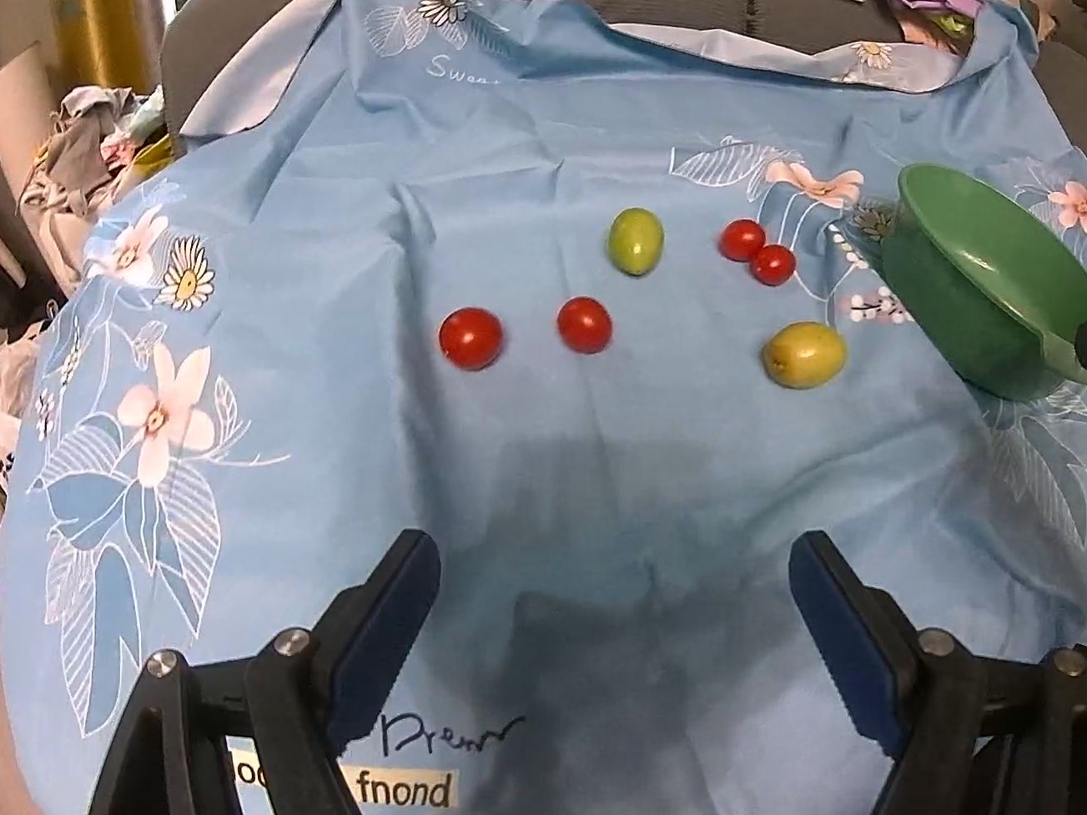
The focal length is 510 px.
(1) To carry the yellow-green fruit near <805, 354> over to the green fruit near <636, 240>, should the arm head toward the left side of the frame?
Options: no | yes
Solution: yes
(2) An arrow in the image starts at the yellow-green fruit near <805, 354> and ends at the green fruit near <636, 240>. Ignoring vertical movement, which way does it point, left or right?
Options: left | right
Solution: left
